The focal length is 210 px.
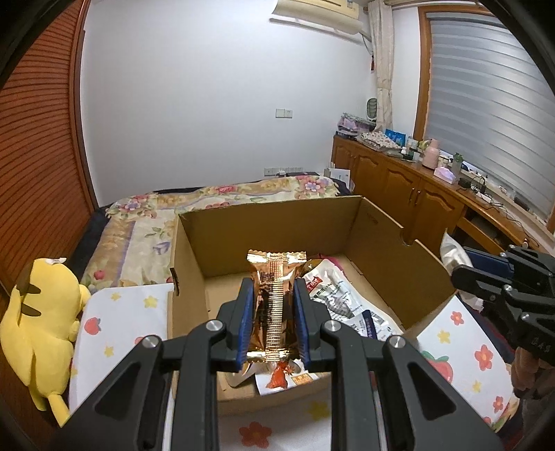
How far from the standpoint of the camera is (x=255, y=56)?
4.609 ft

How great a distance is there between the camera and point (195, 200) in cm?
112.8

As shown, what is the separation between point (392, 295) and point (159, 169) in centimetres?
202.6

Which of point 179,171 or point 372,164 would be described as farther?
point 179,171

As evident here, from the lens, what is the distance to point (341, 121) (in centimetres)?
195.3

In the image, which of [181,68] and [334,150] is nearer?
[181,68]

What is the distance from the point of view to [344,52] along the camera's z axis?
5.078 feet

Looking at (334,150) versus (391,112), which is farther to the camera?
(334,150)

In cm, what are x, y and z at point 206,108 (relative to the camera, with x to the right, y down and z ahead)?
(-60.6, -105.4, 156.5)

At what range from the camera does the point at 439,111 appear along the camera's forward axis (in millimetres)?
1208

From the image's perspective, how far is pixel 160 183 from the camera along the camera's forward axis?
1795mm

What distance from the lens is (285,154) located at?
81.63 inches

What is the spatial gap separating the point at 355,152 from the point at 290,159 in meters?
0.662

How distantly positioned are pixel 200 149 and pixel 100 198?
119.0 cm

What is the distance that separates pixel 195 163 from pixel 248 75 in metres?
0.955

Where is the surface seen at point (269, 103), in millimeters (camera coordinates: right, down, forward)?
(-65, -1164, 1716)

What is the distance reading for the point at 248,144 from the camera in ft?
6.215
